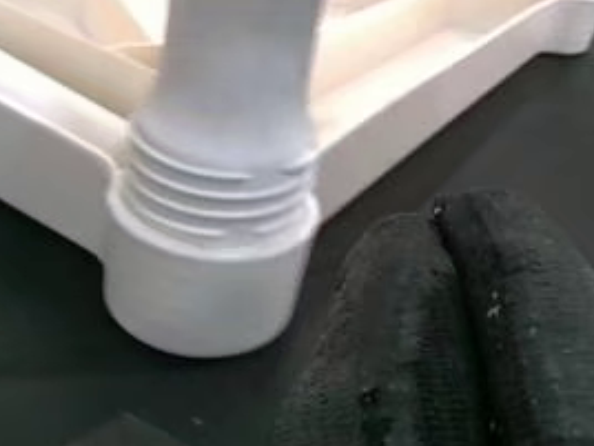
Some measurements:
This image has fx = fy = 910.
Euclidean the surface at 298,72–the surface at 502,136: 0.22 metres
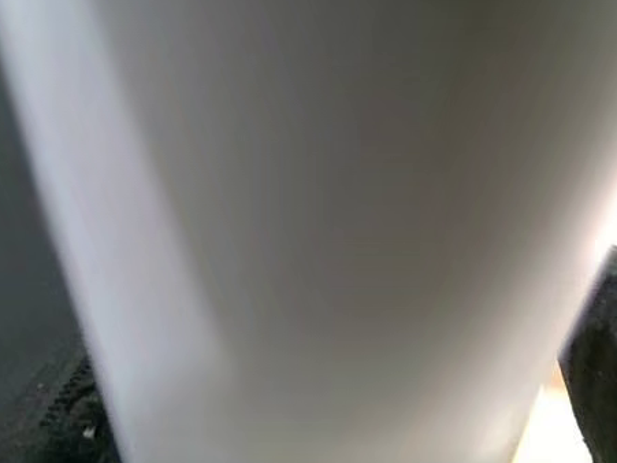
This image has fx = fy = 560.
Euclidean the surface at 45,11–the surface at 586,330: 0.09 metres
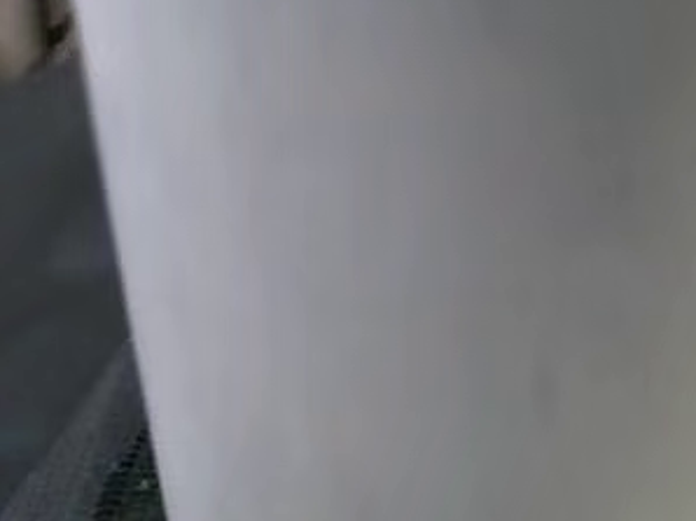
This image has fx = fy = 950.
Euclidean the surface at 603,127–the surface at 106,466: 0.04 metres
